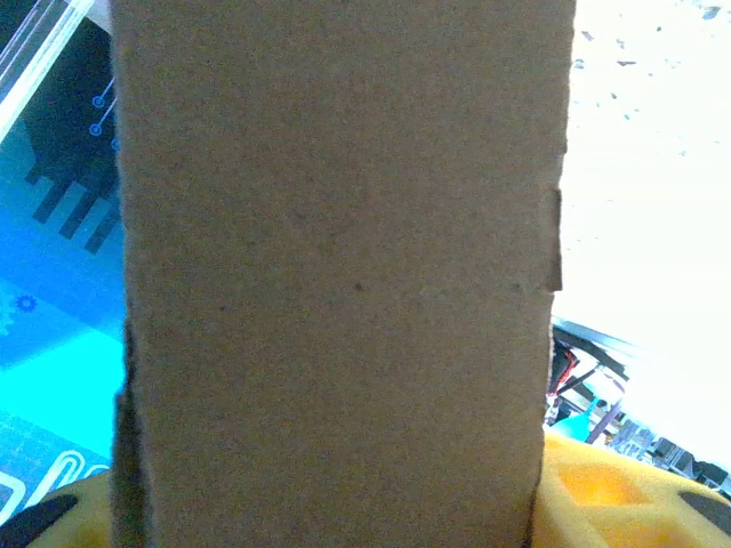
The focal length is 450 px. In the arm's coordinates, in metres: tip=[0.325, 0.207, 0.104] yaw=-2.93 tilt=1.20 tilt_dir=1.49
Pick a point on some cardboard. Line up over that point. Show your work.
Cardboard: at (340, 166)
Spot straight below the gripper: (643, 68)
Error right in the picture ≈ -0.030 m
Error up in the picture ≈ 0.041 m (measured parallel to the ground, though from here the point appears below the landing spot)
Picture right, in the arm's axes = (cos(yaw), sin(yaw)) = (cos(-2.93), sin(-2.93)) = (-0.978, -0.210)
Picture up, in the arm's axes = (-sin(yaw), cos(yaw)) = (0.210, -0.978)
Move = error right × picture right + error up × picture up = -0.030 × (-0.978, -0.210) + 0.041 × (0.210, -0.978) = (0.038, -0.034) m
New position = tip + move = (0.325, 0.207) + (0.038, -0.034) = (0.363, 0.173) m
Length of the move = √(0.038² + (-0.034)²) = 0.051 m
Lined up already (within 0.02 m)? 0.051 ≥ 0.02, so no
